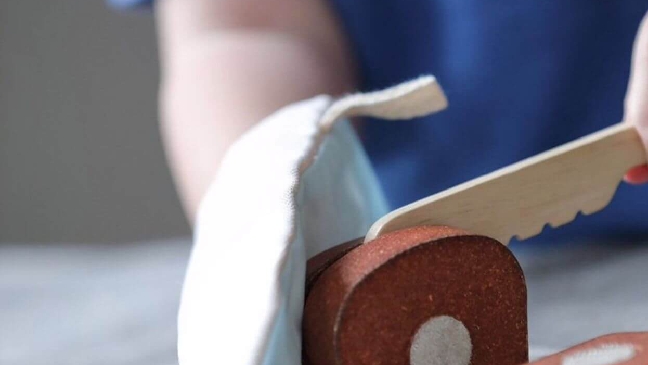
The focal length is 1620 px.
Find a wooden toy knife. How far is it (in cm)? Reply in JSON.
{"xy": [530, 189], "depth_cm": 44.5}
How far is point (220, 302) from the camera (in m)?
0.402
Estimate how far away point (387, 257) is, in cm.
38.8
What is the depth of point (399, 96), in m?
0.468
